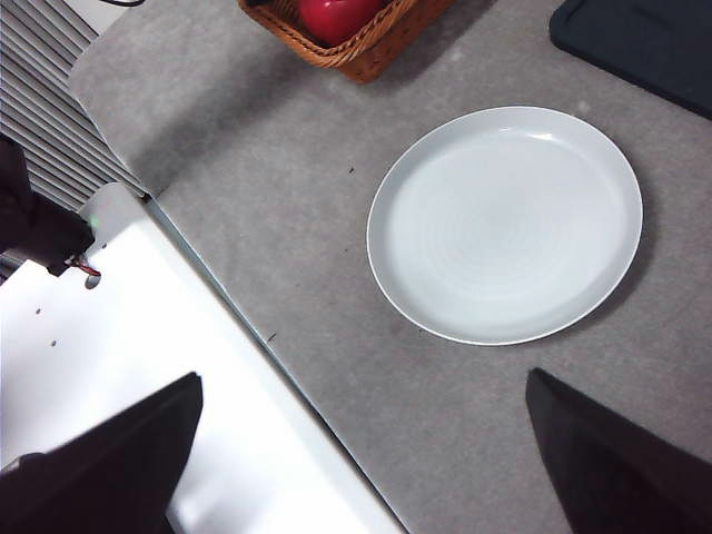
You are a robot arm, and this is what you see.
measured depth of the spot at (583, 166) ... 35 cm
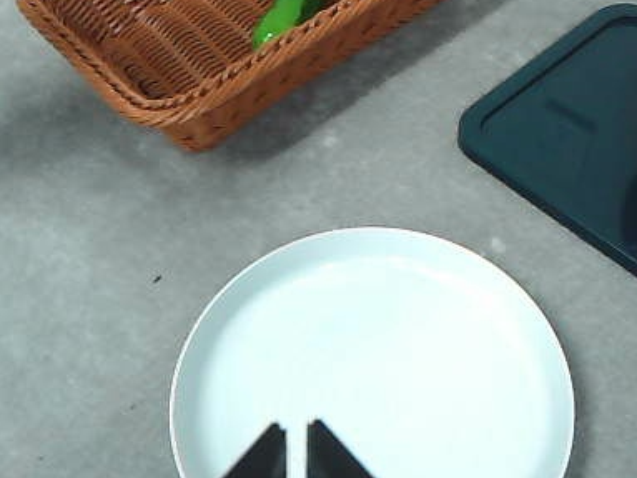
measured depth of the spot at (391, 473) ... 34 cm
